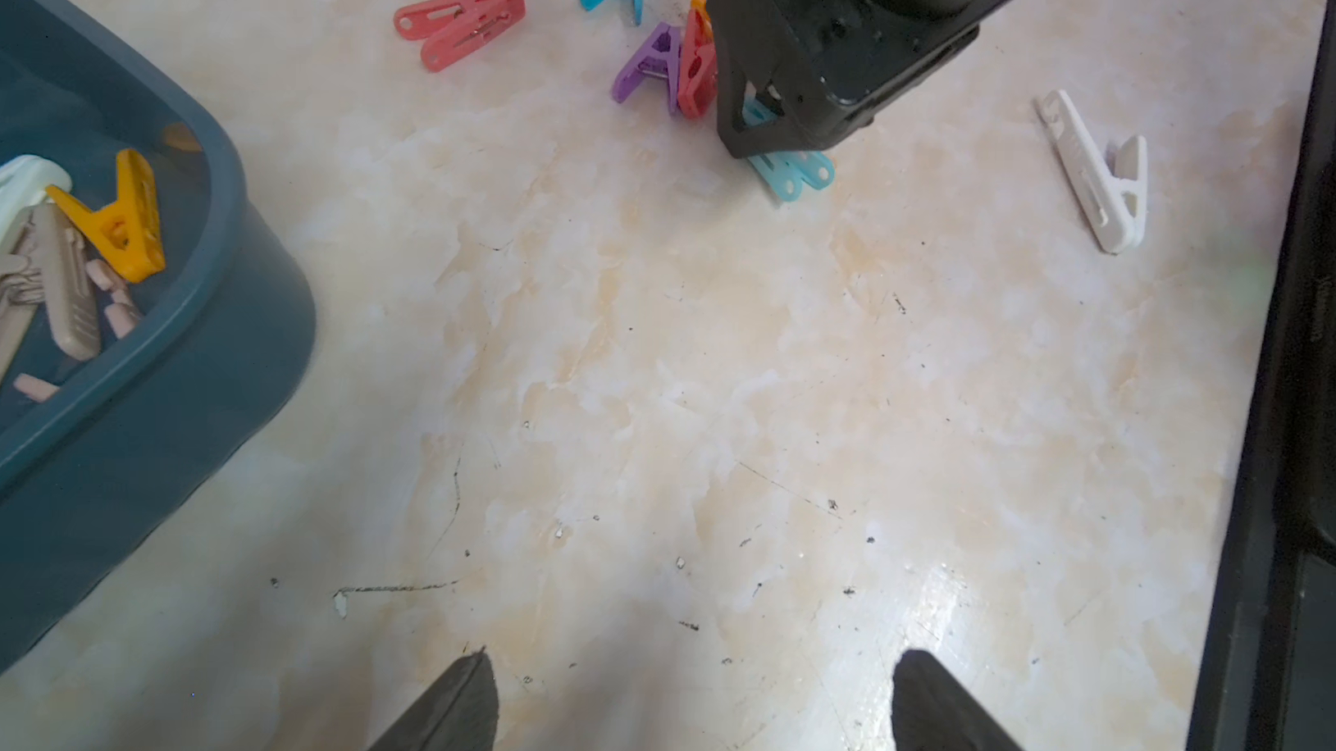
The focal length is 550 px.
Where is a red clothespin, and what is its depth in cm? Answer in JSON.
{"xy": [458, 20], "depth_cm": 24.1}
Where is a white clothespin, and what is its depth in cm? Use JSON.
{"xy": [1109, 191], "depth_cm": 23.4}
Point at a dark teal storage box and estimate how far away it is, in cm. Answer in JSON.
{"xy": [65, 102], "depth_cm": 19.4}
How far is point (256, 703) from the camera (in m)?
0.152
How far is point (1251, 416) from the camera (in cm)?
21.4
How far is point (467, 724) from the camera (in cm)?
8.7
